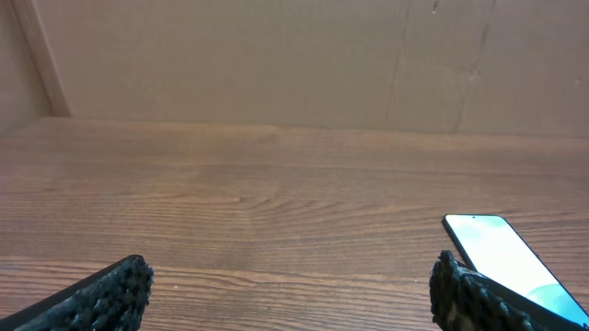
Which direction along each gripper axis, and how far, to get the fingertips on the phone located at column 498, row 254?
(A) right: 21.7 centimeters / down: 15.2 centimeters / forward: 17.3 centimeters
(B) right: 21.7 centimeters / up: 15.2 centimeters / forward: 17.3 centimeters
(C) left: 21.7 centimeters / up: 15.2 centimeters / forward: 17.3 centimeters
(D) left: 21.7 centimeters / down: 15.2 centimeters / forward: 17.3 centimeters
A
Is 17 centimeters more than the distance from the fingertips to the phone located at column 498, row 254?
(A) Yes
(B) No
B
